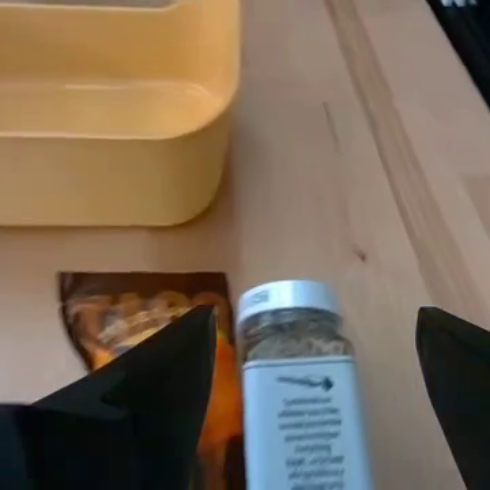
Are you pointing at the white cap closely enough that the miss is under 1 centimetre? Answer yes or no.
no
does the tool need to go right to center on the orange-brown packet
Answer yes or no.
no
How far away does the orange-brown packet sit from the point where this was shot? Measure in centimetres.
Roughly 20 centimetres.
